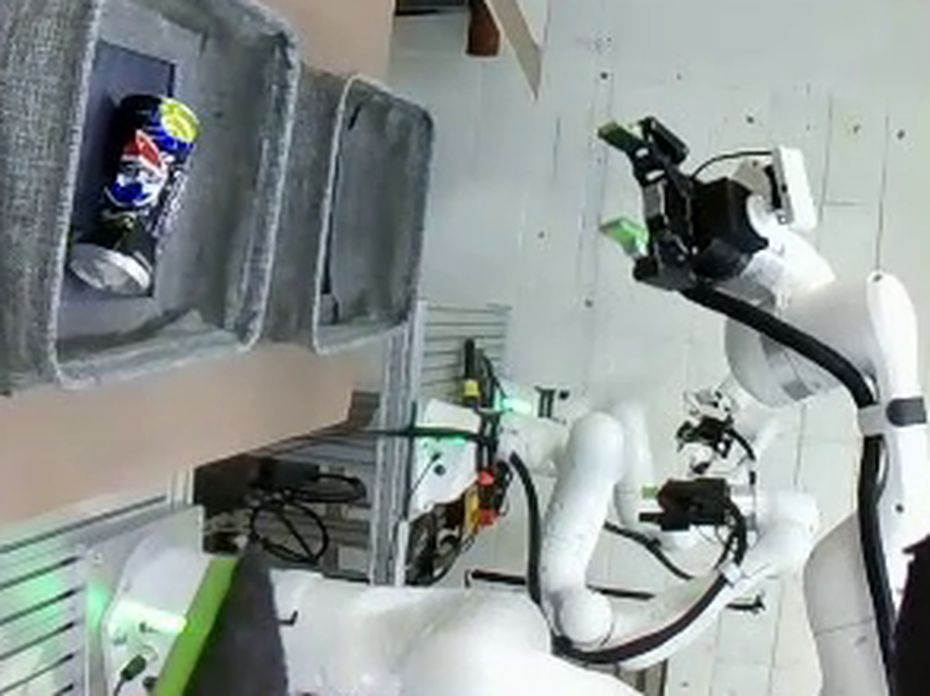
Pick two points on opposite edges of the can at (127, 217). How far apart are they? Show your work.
Physical span ≈ 12.0 cm
Edge pixels: (104, 293), (165, 99)
Apparent span = √((165 − 104)² + (293 − 99)²) = 203 px
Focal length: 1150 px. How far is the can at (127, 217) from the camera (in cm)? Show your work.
Distance from the camera = focal length × physical span / apparent span = 1150 × 12.0 / 203 = 68.0 cm
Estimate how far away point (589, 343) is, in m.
3.626
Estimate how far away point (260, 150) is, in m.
0.758
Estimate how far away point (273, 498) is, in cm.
246.8
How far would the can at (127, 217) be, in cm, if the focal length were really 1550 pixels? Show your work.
Distance from the camera = focal length × physical span / apparent span = 1550 × 12.0 / 203 = 91.6 cm
